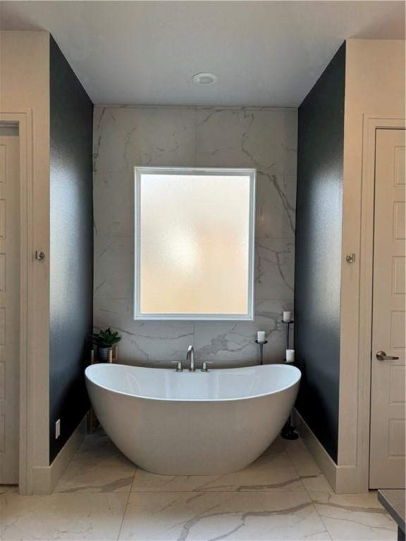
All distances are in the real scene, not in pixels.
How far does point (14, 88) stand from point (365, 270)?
2.32m

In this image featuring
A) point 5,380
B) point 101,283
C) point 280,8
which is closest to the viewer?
point 280,8

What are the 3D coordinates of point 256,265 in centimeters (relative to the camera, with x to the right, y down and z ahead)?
(46, -4, 343)

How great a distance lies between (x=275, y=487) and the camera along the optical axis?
2461mm

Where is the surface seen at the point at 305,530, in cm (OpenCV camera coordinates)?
(53, 135, 206)

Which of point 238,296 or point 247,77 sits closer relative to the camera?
point 247,77

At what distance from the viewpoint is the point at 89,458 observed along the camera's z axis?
2797mm

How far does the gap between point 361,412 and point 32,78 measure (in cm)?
276

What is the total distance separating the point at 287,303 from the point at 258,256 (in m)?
0.48

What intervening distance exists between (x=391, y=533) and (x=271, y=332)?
1.66 meters

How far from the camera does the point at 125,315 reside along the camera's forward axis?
11.1ft

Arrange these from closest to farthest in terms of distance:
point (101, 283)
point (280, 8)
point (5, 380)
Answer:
point (280, 8) < point (5, 380) < point (101, 283)

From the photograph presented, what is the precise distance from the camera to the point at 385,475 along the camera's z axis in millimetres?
2418

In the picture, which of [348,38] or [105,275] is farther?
[105,275]

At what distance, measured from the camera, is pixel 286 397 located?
2.55 metres

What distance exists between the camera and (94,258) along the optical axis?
3389 mm

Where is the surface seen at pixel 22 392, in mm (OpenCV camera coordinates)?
(-1059, 712, 2334)

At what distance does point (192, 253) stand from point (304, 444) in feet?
5.80

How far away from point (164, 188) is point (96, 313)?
4.02 feet

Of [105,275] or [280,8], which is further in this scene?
[105,275]

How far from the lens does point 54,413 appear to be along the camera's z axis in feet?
8.05

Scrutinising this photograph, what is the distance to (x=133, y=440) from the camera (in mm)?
2465

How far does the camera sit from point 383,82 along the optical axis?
2.37 m
